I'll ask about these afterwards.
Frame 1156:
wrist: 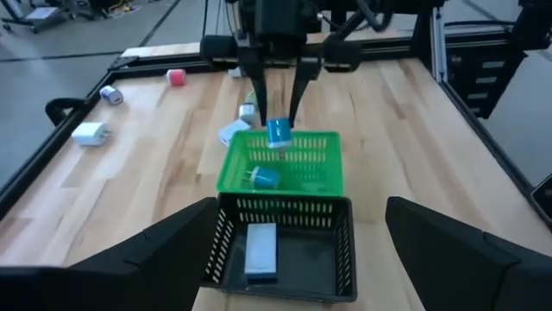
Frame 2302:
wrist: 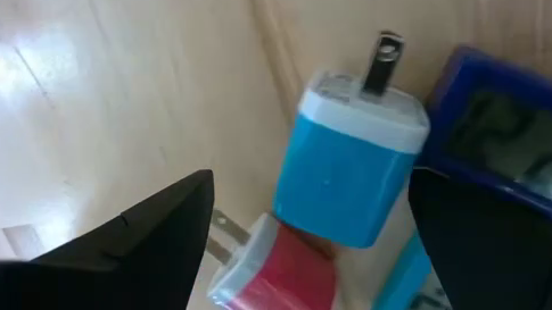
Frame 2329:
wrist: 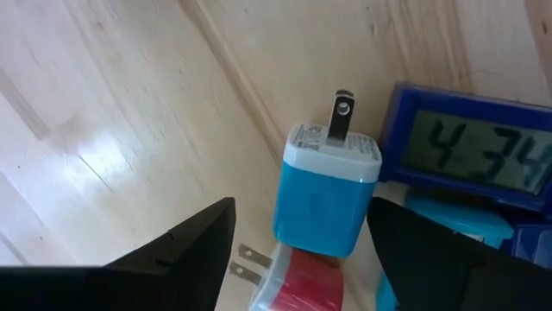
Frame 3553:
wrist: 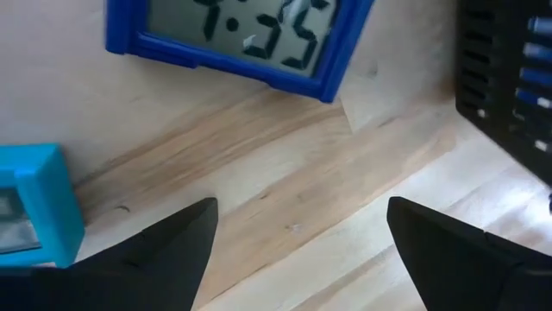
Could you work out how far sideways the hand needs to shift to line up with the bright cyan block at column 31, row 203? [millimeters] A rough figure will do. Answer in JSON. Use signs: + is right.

{"right_mm": -75}

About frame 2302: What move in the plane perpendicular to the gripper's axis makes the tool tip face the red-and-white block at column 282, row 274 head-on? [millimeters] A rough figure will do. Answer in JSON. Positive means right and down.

{"right_mm": -9, "down_mm": 33}

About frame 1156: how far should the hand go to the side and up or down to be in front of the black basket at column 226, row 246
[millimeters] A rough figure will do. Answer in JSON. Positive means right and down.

{"right_mm": -73, "down_mm": 157}

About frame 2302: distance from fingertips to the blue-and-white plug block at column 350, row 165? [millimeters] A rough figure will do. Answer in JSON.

{"value_mm": 21}

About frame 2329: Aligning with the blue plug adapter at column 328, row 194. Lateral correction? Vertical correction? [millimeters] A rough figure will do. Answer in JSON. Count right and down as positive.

{"right_mm": 6, "down_mm": -13}

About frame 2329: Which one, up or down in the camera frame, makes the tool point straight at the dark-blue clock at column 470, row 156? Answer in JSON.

{"value": "up"}

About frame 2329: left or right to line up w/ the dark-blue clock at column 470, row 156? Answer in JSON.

{"value": "right"}

